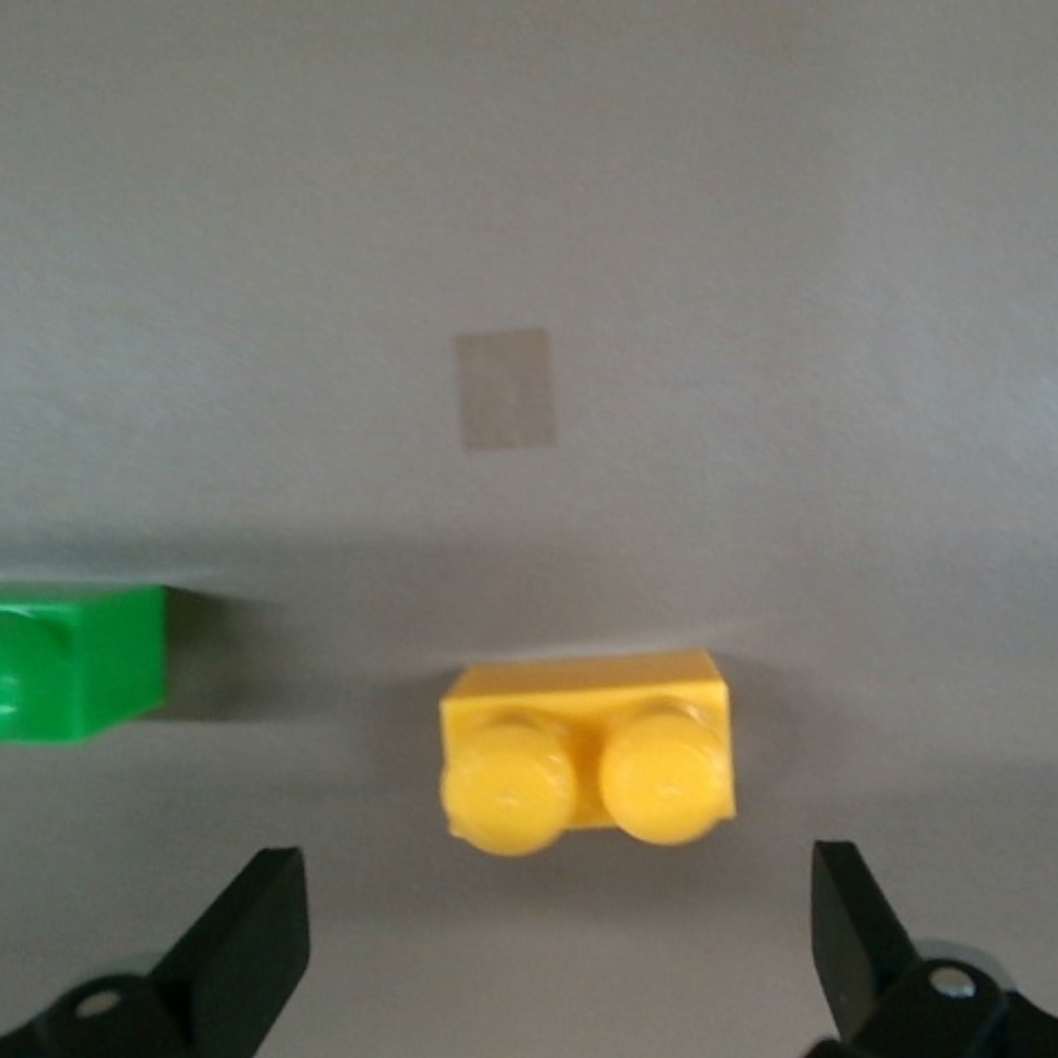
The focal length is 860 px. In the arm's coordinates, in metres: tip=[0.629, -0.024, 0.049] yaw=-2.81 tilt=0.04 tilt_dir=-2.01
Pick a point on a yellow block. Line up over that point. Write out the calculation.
Yellow block: pixel (578, 743)
Spot straight below the gripper: (565, 847)
Gap right in the image ≈ 0.003 m
Gap up in the image ≈ 0.017 m
Image right, in the arm's axes = (cos(yaw), sin(yaw)) = (cos(-2.81), sin(-2.81)) = (-0.946, -0.326)
Image up, in the arm's axes = (-sin(yaw), cos(yaw)) = (0.326, -0.946)
Move = gap right × image right + gap up × image up = 0.003 × (-0.946, -0.326) + 0.017 × (0.326, -0.946) = (0.003, -0.017) m
Target = tip + move = (0.629, -0.024) + (0.003, -0.017) = (0.632, -0.041) m
Distance to move = √(0.003² + (-0.017)²) = 0.017 m
Lined up before the move (within 0.02 m)? 0.017 < 0.02, so yes
